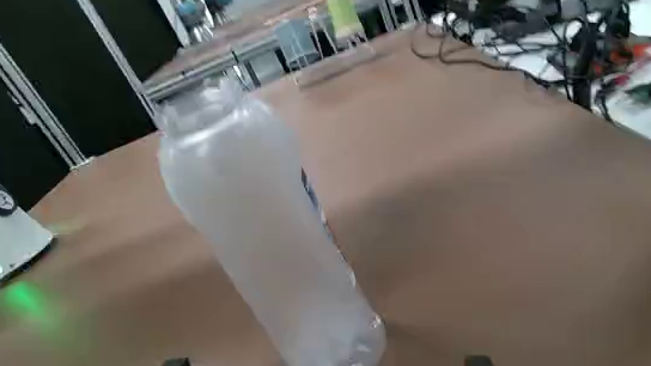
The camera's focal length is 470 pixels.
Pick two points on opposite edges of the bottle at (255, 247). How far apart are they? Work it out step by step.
Real size ≈ 7.4 cm
Opposite edges: (221, 265), (318, 216)
Size in pixels = √((318 − 221)² + (265 − 216)²) = 109 px
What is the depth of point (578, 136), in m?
0.534
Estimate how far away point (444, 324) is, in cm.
37.9
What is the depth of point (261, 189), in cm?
28.4
